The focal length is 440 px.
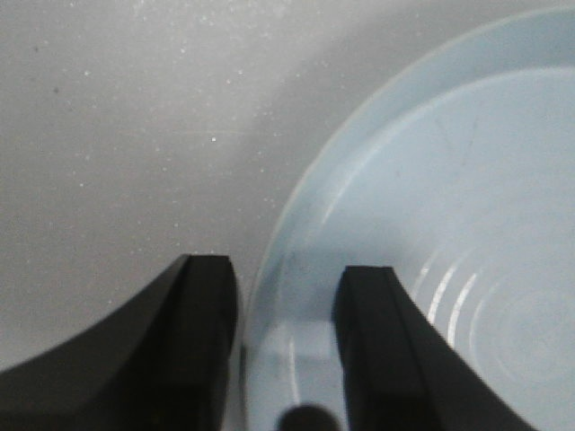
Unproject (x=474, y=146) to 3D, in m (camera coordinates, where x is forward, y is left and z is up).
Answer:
(0.126, -0.053, 0.014)

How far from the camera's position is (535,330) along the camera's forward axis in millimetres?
134

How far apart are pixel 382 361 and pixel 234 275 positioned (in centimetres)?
4.8

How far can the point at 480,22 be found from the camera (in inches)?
4.98

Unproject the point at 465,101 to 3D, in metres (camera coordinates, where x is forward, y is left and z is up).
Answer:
(0.124, -0.050, 0.027)

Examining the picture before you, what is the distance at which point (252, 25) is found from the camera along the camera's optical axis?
0.396ft

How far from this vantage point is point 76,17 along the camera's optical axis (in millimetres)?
116

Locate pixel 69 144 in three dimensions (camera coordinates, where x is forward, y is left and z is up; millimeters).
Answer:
(118, 58, 14)

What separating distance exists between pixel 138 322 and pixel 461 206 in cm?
9.3

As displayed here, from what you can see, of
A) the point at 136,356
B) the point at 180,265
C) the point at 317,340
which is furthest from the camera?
the point at 317,340

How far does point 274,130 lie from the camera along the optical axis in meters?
0.123

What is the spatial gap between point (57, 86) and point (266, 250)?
70 millimetres

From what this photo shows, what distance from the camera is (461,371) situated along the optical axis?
0.250 feet

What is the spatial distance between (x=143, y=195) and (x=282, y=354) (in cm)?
6.0

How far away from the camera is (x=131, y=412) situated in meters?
0.070

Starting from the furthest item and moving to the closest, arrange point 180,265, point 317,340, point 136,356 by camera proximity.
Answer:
point 317,340 > point 180,265 > point 136,356

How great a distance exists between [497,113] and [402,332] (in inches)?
2.87

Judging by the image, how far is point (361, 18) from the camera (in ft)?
0.405

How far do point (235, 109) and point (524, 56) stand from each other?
3.22 inches

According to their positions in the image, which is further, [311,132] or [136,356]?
[311,132]

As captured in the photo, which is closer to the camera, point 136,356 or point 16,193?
point 136,356

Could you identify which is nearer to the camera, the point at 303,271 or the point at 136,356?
the point at 136,356

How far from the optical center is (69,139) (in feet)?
0.388
